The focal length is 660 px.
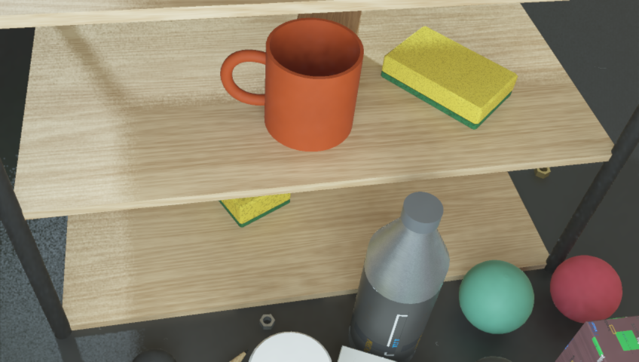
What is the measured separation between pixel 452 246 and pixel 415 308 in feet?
0.62

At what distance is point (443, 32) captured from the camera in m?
0.68

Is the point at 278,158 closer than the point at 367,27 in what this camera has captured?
Yes

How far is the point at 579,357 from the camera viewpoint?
0.43 metres

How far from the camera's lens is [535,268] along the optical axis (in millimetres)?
707

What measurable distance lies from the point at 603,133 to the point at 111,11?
436mm

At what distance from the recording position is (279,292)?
0.66 metres

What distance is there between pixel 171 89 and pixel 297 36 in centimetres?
12.6

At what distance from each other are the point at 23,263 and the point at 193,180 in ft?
0.49

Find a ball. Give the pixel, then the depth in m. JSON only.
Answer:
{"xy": [496, 296], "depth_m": 0.606}

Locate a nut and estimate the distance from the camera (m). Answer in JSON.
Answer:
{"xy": [265, 318], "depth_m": 0.641}

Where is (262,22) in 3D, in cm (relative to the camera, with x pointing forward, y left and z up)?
(66.3, 5.7, 15.9)

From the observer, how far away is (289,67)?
570 mm

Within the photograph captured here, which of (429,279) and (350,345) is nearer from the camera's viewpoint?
(429,279)

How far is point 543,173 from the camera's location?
31.19 inches

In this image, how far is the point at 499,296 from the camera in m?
0.61

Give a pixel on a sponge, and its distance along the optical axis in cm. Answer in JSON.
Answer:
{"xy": [448, 76], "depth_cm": 59.0}

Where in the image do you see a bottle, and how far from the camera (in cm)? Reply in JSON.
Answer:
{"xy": [400, 281], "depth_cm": 51.1}

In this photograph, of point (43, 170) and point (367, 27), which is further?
point (367, 27)

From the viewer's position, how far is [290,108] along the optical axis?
518mm

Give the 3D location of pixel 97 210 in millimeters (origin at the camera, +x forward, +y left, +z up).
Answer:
(500, 168, -22)
